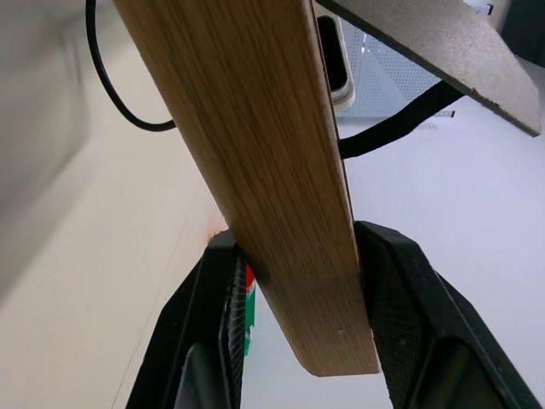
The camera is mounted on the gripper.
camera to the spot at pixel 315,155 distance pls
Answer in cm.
That's 6.6 centimetres.
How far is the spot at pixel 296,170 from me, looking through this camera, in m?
Maybe 0.068 metres.
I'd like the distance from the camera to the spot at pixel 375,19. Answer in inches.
It's 2.5 inches away.
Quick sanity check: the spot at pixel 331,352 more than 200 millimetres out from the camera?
No.
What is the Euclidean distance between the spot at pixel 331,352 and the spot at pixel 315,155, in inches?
Close to 2.7 inches.
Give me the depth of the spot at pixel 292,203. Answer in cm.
Around 7.1 centimetres.
